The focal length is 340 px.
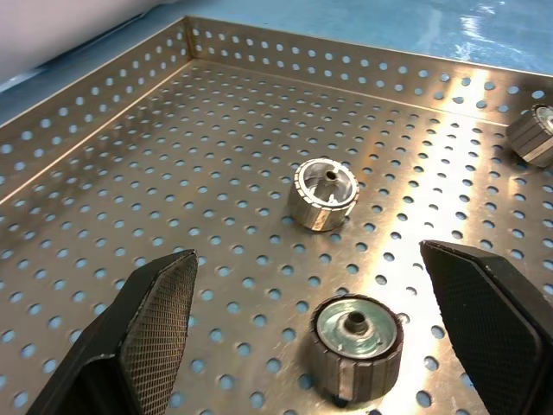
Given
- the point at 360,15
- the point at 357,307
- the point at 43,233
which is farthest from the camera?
the point at 360,15

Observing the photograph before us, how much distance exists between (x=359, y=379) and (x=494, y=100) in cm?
24.3

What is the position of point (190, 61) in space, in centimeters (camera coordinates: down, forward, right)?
(-15.7, 35.4, -9.2)

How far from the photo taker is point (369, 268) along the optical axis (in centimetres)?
19.2

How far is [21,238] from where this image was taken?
216mm

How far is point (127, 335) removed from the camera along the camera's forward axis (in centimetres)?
6.3

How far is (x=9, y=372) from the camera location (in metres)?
0.163

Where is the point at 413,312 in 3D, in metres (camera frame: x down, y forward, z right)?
(0.053, 0.174, 0.070)

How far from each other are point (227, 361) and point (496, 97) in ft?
0.895

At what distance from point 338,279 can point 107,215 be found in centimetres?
15.6

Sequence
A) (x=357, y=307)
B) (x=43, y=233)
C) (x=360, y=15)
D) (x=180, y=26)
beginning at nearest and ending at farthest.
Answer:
(x=357, y=307)
(x=43, y=233)
(x=180, y=26)
(x=360, y=15)

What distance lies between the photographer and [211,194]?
23.3 centimetres

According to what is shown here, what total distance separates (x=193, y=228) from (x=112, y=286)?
0.057m

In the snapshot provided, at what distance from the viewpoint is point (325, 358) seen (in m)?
0.144

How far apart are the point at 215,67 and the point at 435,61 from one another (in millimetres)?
208

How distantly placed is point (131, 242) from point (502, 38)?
43.3cm

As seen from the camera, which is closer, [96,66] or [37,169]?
[37,169]

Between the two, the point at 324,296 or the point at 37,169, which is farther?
the point at 37,169

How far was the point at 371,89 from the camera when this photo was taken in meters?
0.300

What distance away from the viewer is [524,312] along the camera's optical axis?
63 mm

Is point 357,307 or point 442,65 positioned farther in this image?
point 442,65

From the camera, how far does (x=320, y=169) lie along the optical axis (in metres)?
0.215

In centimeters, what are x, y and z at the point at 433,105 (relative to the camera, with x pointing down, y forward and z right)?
(-9.0, 28.5, 13.2)
